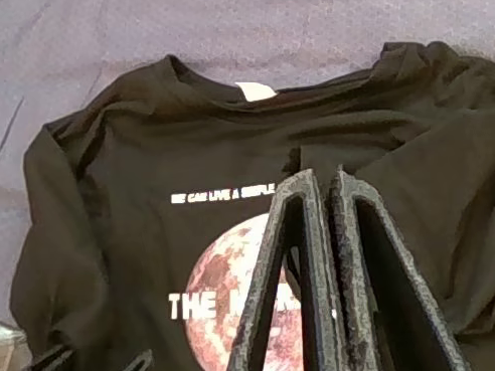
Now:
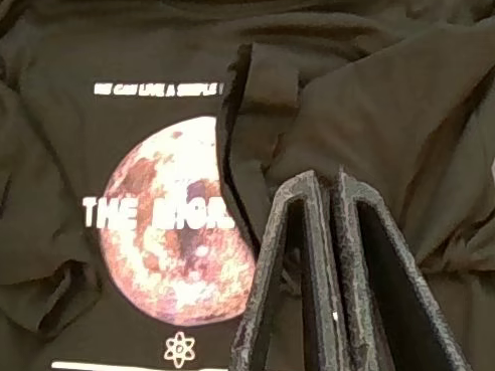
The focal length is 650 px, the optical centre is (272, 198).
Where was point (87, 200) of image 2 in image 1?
[172, 296]
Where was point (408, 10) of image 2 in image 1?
[436, 100]
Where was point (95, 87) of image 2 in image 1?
[171, 198]
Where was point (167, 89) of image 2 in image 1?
[232, 193]
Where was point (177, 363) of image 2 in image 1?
out of view
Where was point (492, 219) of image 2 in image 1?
out of view
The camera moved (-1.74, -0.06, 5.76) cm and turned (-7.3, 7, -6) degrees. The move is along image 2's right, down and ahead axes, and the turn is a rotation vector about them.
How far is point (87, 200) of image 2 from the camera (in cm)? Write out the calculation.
In image 1: (172, 296)
Lens distortion: small
Corrected for the turn = (172, 296) rotated by (7.3, -7, 6) degrees = (85, 199)
Shift in x = 85 - 87 = -2 px, too small to triangulate
Depth by eye ≈ 43.5 cm
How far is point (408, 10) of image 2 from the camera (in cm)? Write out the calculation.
In image 1: (436, 100)
Lens distortion: small
Corrected for the turn = (436, 100) rotated by (7.3, -7, 6) degrees = (370, 31)
Shift in x = 370 - 408 = -38 px
Pixels from centre = 370 - 272 = 98 px
Depth = (focal length · move right - pixels from centre · move ahead) / shift = (650 · (-1.74) - 98 · 5.76) / (-38) = (-1131 - 564.48) / (-38) = -1695.48 / (-38) = 44.6 cm
